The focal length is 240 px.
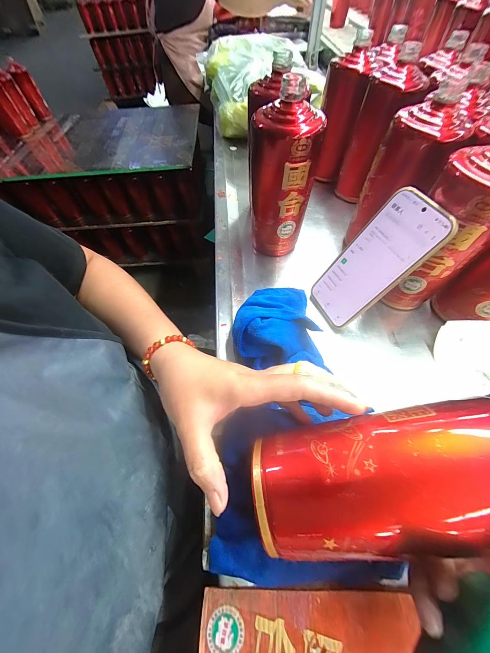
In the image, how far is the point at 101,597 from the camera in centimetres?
15.4

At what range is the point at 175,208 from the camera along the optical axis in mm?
1075

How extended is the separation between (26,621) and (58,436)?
0.086 meters

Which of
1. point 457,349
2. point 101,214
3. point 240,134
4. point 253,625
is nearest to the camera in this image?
point 253,625

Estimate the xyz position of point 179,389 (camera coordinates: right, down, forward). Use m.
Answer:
(-0.051, 0.049, 0.183)

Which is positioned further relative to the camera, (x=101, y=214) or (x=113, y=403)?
(x=101, y=214)

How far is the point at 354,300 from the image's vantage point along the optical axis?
11.63 inches

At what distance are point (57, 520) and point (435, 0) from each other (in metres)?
1.017

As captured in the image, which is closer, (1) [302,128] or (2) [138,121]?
(1) [302,128]

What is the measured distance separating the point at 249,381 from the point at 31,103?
4.893ft

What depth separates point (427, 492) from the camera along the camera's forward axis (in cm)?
13.8

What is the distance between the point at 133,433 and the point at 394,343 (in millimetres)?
314

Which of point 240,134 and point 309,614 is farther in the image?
point 240,134

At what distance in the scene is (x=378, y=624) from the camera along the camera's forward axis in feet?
0.571

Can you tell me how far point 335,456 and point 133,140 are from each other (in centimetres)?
122.9

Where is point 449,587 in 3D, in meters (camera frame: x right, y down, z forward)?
(0.120, 0.153, 0.136)

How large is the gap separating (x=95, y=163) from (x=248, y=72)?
661 mm

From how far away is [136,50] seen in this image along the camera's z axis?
5.673ft

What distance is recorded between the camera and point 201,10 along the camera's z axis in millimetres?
943

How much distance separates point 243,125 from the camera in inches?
21.70

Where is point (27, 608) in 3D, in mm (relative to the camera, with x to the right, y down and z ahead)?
(-110, 143, 117)

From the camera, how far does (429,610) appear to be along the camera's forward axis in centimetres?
13.8

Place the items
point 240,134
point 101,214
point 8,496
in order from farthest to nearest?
point 101,214 > point 240,134 > point 8,496
